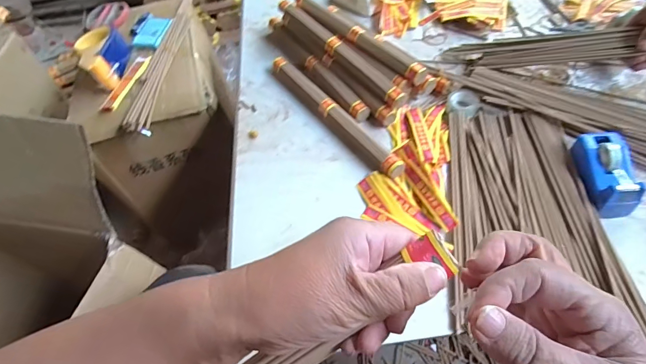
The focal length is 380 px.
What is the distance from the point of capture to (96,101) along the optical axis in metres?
0.74

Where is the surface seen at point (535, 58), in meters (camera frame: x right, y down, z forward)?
(0.341, -0.198, 0.595)

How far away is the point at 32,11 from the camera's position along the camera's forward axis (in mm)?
1546

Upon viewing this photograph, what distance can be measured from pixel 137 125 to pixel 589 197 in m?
0.69

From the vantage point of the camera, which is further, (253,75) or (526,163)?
(253,75)

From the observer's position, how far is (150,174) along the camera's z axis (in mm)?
796

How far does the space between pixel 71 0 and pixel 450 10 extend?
1.58m

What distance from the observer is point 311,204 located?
20.32 inches

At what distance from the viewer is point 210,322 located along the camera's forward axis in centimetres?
18.3

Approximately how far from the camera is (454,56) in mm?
662

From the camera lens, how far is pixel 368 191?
51.0cm

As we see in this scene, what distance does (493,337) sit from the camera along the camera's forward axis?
16.5cm

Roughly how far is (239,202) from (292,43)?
36.9cm

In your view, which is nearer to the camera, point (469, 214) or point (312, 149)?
point (469, 214)

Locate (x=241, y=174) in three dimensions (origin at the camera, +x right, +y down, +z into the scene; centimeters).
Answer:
(-11.7, -1.1, 55.9)

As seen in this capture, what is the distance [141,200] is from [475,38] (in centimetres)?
75.4

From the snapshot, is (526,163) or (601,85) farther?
(601,85)

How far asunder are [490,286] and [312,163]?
40.3 cm

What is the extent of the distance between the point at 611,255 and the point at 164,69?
78.1cm

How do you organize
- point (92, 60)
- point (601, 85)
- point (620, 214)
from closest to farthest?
point (620, 214) < point (601, 85) < point (92, 60)

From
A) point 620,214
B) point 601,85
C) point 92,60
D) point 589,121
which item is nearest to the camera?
point 620,214

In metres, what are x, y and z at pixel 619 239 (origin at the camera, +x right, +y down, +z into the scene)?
(0.353, 0.068, 0.433)

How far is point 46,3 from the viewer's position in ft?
5.19
